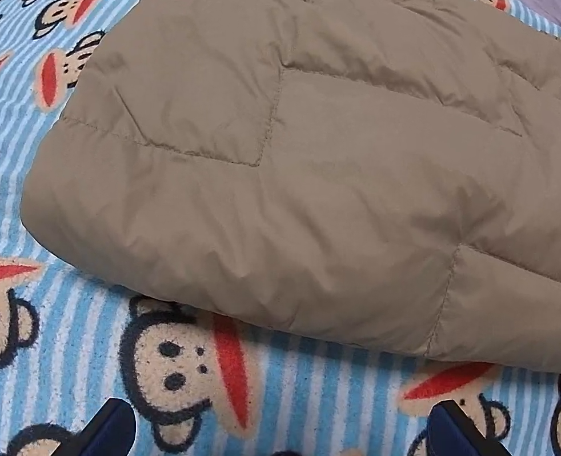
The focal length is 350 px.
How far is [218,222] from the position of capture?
0.408 feet

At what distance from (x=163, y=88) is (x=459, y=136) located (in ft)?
0.427

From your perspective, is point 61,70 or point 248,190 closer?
point 248,190

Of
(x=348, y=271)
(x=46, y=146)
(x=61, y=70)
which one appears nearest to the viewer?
(x=348, y=271)

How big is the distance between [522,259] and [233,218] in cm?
11.6

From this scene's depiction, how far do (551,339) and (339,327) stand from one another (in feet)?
0.340

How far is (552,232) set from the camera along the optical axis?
11.6 cm

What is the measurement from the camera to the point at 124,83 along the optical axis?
0.150 metres

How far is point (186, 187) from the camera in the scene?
0.133 metres

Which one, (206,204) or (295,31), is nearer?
(206,204)

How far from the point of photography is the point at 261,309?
0.126 metres

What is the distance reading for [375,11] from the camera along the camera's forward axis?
159 millimetres

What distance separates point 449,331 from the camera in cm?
12.7

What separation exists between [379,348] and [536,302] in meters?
0.073

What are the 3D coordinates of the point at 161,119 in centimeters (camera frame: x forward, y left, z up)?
(14.4, 5.1, 5.0)

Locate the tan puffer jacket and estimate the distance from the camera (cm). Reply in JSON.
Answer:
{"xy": [363, 167], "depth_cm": 12.8}

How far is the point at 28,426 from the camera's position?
0.122 meters

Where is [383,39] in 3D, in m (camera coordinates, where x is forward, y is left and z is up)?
(0.150, -0.049, 0.095)
